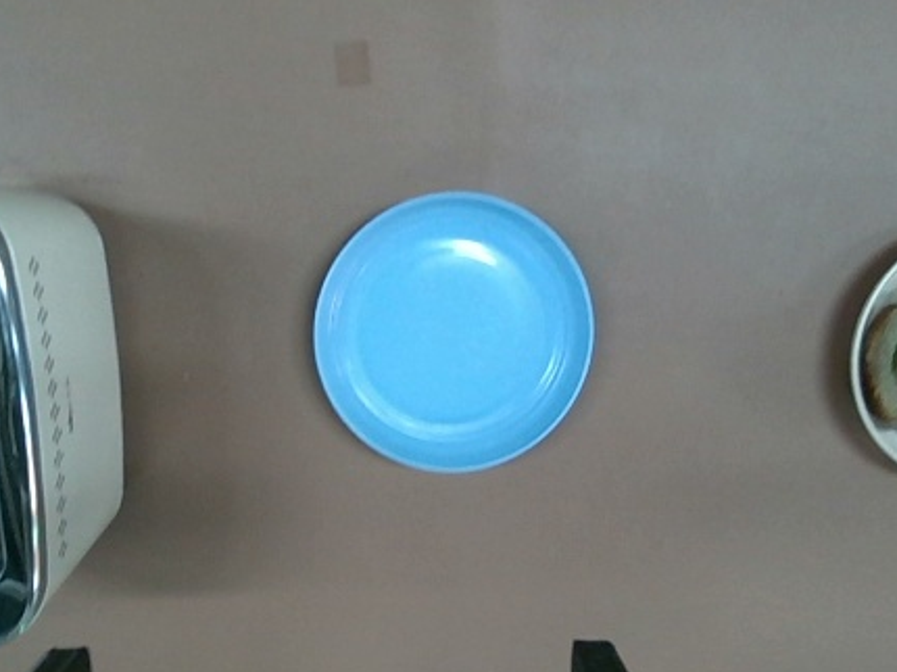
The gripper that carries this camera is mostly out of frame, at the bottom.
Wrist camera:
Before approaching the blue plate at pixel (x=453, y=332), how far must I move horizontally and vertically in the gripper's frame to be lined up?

It's 5.7 cm to the right and 4.3 cm up.

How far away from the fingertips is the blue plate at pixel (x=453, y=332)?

Estimated at 43.5 cm.

